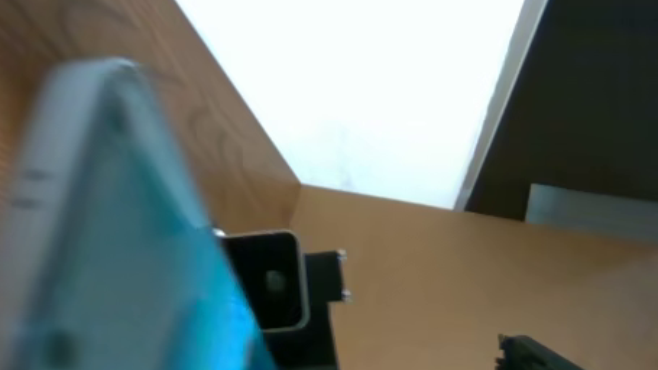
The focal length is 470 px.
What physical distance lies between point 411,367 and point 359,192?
39.4 centimetres

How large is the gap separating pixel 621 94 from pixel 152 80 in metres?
0.711

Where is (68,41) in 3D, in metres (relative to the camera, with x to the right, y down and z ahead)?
(-0.219, -0.121, 0.380)

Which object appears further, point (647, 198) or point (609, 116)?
point (647, 198)

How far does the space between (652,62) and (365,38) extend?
0.519m

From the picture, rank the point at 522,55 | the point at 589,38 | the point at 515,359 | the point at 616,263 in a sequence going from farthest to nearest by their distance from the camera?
the point at 616,263 → the point at 589,38 → the point at 522,55 → the point at 515,359

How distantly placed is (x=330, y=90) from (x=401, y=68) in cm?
12.3

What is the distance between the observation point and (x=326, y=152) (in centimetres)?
90.8

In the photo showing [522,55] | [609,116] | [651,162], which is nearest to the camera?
[522,55]

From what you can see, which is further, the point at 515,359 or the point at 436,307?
the point at 436,307

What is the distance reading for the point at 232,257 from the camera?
7.65 inches

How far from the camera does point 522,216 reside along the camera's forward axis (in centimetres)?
101.4

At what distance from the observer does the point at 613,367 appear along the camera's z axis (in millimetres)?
890

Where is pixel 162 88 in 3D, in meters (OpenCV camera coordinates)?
(-0.190, -0.110, 0.525)

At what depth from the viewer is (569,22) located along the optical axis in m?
0.673

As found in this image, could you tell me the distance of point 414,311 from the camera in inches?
39.04

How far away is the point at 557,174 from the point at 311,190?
520mm

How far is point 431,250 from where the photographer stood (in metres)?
1.024

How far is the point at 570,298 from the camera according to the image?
941 millimetres

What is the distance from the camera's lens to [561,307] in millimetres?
939

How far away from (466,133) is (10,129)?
0.570 m

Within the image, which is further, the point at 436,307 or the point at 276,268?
the point at 436,307

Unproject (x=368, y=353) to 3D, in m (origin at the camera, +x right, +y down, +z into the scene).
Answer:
(0.080, 0.353, 0.983)
